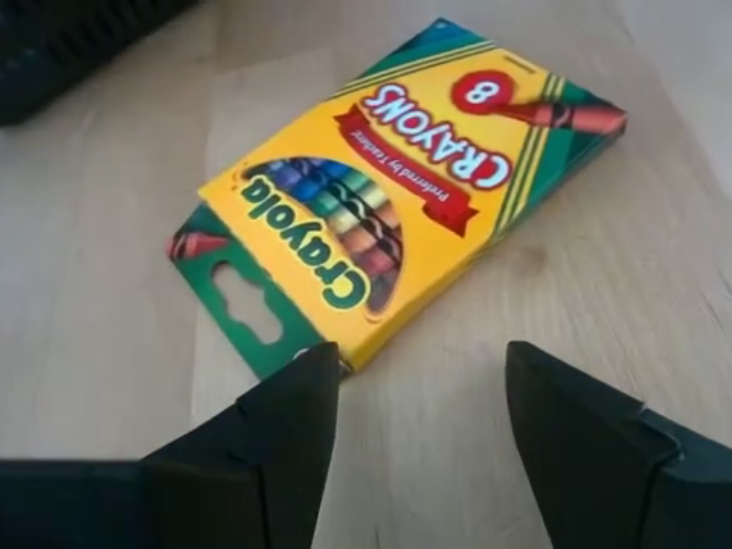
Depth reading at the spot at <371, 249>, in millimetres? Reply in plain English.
122 millimetres from the camera.
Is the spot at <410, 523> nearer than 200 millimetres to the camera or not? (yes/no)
Yes.
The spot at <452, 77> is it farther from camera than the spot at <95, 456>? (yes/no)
Yes.
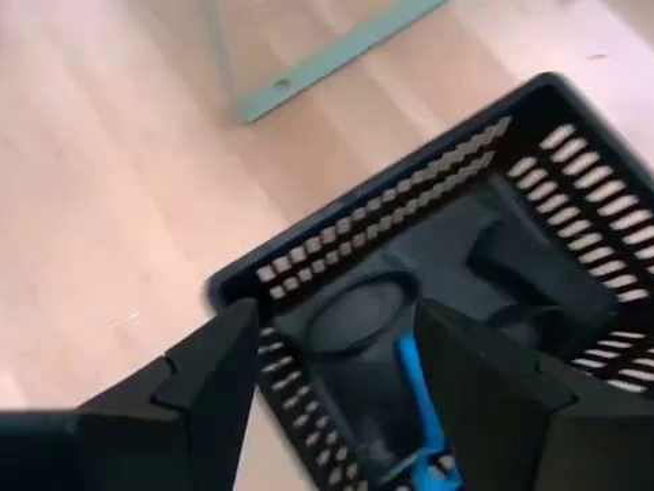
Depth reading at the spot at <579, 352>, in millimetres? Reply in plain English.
189 millimetres from the camera.
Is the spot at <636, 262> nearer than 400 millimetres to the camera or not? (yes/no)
Yes.
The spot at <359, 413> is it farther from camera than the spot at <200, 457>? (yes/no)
Yes.
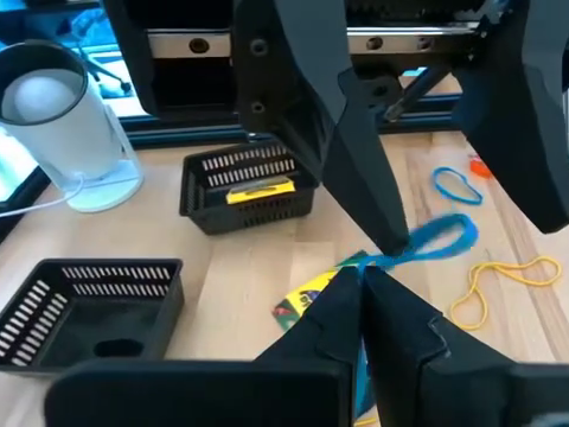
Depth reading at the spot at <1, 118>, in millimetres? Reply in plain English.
422 millimetres from the camera.
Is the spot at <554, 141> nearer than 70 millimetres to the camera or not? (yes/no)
No.
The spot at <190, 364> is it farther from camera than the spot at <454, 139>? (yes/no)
No.
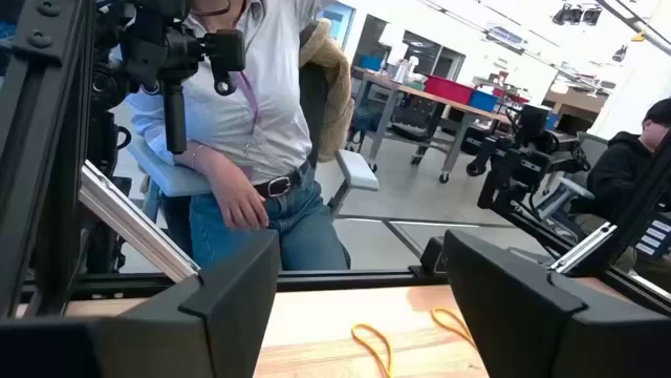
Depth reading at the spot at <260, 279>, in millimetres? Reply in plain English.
86 millimetres from the camera.
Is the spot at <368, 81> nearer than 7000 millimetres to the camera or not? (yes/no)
Yes.
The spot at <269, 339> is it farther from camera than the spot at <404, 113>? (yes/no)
No.
